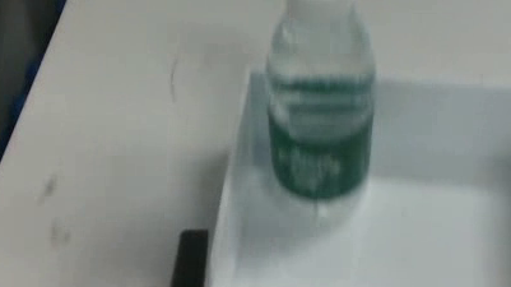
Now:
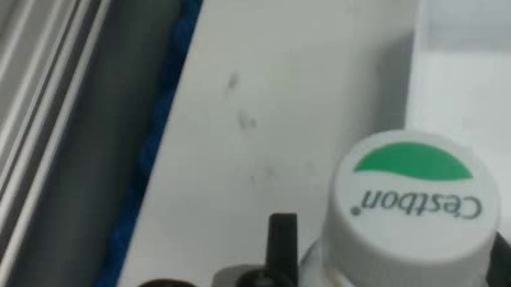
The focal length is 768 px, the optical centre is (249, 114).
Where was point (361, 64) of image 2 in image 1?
[187, 182]
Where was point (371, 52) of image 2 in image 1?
[198, 170]
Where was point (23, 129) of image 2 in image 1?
out of view
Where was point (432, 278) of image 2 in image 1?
out of view
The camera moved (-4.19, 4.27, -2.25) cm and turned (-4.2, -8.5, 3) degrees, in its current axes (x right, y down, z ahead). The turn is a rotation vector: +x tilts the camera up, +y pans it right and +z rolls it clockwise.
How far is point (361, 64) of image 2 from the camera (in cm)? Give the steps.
Same point in image 1: (187, 182)
Lens distortion: small
Without the rotation = (187, 182) rotated by (4.2, 8.5, -3) degrees = (303, 126)
Disparity in y = 126 - 64 = 62 px
Pixels from centre = 126 - 114 = 12 px
Depth = (focal length * move down - pixels from centre * move ahead) / disparity = (768 * 4.27 - 12 * (-2.25)) / 62 = (3279.36 - (-27)) / 62 = 3306.36 / 62 = 53.3 cm
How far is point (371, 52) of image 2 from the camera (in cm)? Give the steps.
Same point in image 1: (198, 170)
Lens distortion: small
Without the rotation = (198, 170) rotated by (4.2, 8.5, -3) degrees = (314, 113)
Disparity in y = 113 - 52 = 61 px
Pixels from centre = 113 - 114 = -1 px
Depth = (focal length * move down - pixels from centre * move ahead) / disparity = (768 * 4.27 - (-1) * (-2.25)) / 61 = (3279.36 - 2.25) / 61 = 3277.11 / 61 = 53.7 cm
